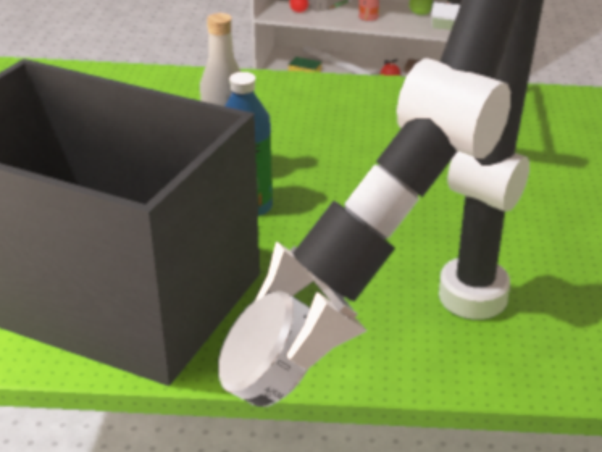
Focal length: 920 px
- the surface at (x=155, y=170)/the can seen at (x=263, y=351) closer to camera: can seen at (x=263, y=351)
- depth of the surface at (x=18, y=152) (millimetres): 1109
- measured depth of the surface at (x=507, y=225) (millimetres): 1186
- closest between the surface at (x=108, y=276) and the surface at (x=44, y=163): surface at (x=108, y=276)
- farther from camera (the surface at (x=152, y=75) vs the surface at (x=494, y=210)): surface at (x=152, y=75)
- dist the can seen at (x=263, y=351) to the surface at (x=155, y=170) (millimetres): 447
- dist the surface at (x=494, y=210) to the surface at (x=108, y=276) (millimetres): 401
